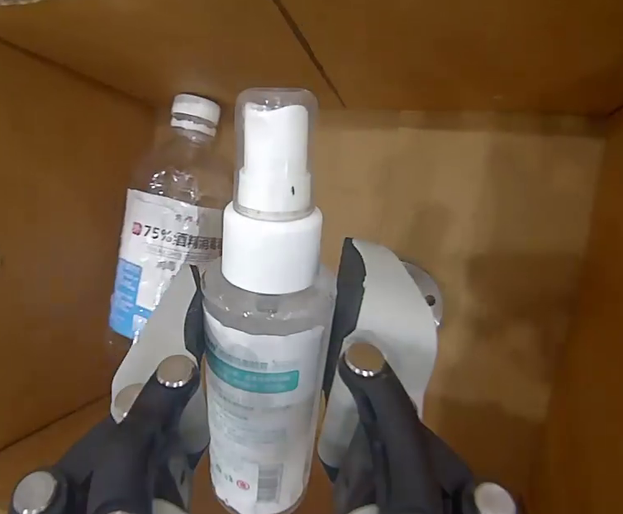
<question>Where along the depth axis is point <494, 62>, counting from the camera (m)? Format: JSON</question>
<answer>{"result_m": 0.168}</answer>
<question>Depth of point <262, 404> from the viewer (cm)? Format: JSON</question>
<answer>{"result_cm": 10.7}</answer>
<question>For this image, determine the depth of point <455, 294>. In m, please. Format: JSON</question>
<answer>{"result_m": 0.248}</answer>
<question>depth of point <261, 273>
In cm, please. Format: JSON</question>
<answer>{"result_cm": 9.8}</answer>
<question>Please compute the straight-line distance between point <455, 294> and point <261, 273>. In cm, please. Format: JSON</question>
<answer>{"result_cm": 18.0}</answer>
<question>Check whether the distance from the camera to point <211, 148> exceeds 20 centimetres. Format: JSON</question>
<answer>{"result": true}</answer>
